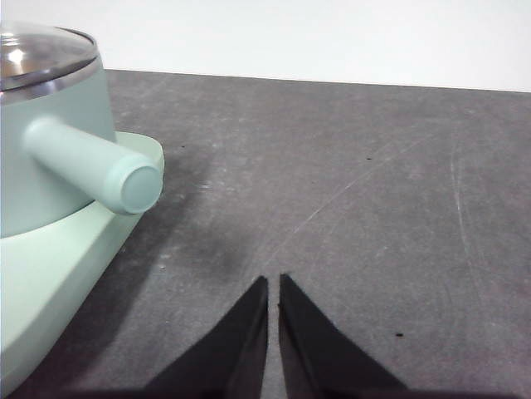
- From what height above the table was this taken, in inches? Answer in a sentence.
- The lens's height over the table is 8.2 inches.
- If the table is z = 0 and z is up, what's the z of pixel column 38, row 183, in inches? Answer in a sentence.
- Pixel column 38, row 183 is 3.4 inches above the table.
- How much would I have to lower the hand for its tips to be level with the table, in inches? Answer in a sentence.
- To bring its tips level with the table, the hand must descend 4.5 inches.
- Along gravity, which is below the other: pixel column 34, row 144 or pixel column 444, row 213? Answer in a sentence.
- Of pixel column 34, row 144 and pixel column 444, row 213, pixel column 444, row 213 is lower.
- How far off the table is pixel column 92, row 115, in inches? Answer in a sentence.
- Pixel column 92, row 115 is 4.4 inches above the table.
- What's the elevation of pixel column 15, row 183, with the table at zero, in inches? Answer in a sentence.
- Relative to the table, the height of pixel column 15, row 183 is 3.5 inches.
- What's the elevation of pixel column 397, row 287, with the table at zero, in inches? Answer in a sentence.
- Relative to the table, the height of pixel column 397, row 287 is 0.0 inches.
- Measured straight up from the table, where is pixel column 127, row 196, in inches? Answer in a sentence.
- Relative to the table, the height of pixel column 127, row 196 is 4.2 inches.
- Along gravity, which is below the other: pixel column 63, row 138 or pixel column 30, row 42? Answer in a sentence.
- Of pixel column 63, row 138 and pixel column 30, row 42, pixel column 63, row 138 is lower.
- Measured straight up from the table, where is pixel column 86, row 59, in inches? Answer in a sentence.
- Relative to the table, the height of pixel column 86, row 59 is 5.7 inches.
